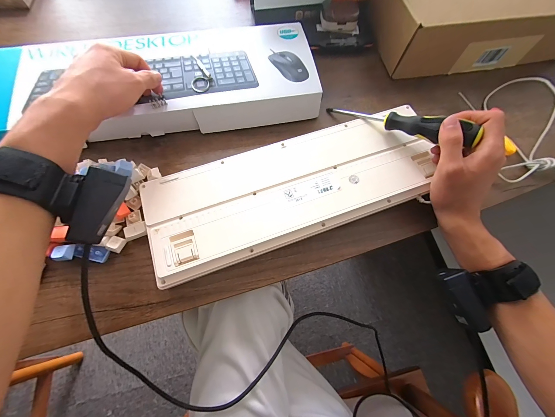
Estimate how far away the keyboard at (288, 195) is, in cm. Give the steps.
Opposite edges: (147, 235), (433, 145)
Real span parallel to the image plane ≈ 40.3 cm
Apparent span = sqrt((433 - 147)^2 + (235 - 145)^2) = 300 px
Focal length ≈ 240 px
Depth = focal length * real span / apparent span = 240 * 40.3 / 300 = 32.2 cm
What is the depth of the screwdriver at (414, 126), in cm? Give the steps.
Opposite edges: (327, 110), (482, 137)
Real span parallel to the image plane ≈ 21.6 cm
Apparent span = sqrt((482 - 327)^2 + (137 - 110)^2) = 157 px
Depth = focal length * real span / apparent span = 240 * 21.6 / 157 = 33.0 cm
